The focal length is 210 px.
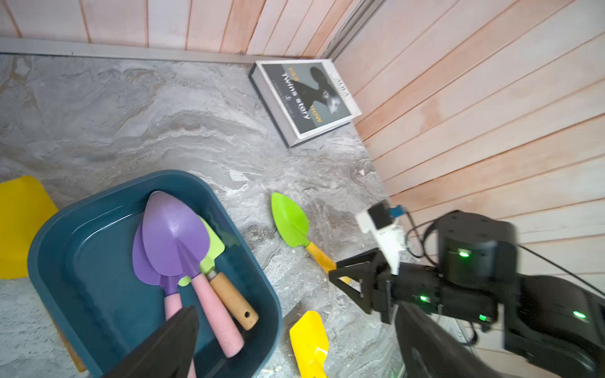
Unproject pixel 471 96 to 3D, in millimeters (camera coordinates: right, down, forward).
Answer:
(396, -205, 479)

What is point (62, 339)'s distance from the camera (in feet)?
0.690

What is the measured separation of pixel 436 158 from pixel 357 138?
0.693ft

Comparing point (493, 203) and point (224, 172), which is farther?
point (493, 203)

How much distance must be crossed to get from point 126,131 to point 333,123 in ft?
1.286

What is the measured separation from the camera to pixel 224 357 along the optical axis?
280 millimetres

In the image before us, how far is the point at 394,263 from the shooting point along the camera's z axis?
0.296 metres

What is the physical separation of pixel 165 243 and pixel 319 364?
0.297 m

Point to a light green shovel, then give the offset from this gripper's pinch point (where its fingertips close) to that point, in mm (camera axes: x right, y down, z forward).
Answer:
[213, 251], offset (-119, 27, 207)

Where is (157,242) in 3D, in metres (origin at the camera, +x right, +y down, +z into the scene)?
(-0.171, 0.056, 0.259)

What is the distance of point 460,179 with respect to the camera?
0.539m

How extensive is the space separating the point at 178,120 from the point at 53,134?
0.141 m

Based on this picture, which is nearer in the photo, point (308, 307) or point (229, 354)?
point (229, 354)

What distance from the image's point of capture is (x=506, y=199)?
493 millimetres

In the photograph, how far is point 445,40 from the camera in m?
0.480

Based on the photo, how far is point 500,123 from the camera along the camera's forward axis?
461 mm

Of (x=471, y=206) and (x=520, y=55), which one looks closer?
(x=520, y=55)

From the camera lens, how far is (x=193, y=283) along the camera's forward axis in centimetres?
27.3
